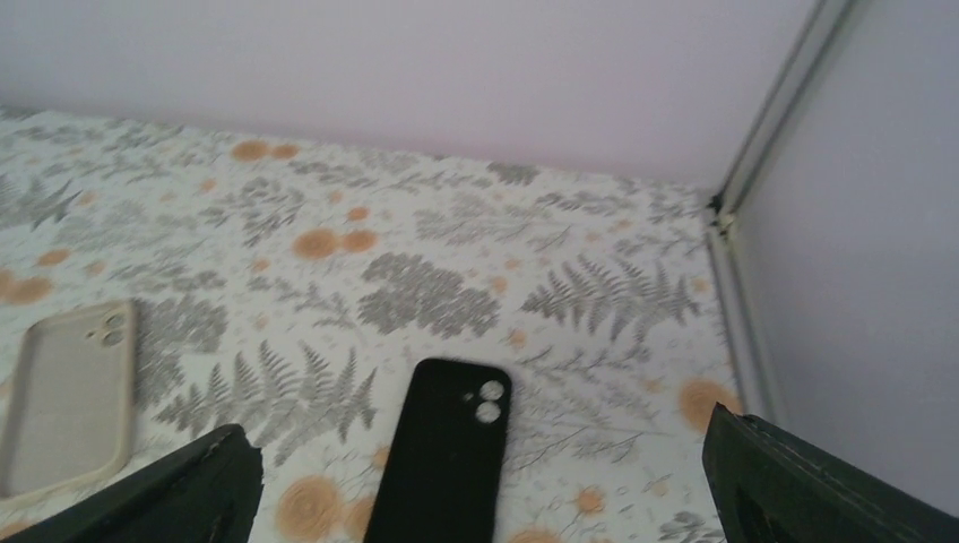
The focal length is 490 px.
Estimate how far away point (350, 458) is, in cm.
33.1
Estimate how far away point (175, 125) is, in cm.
57.9
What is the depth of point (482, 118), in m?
0.526
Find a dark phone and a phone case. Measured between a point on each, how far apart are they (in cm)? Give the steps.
Dark phone: at (434, 508), depth ≈ 31.0 cm
Phone case: at (65, 436), depth ≈ 33.3 cm
Offset across the image ≈ 26.2 cm
Depth offset = 33.3 - 31.0 = 2.3 cm
Straight-line distance = sqrt(offset across the image^2 + depth offset^2) = sqrt(26.2^2 + 2.3^2) = 26.3 cm
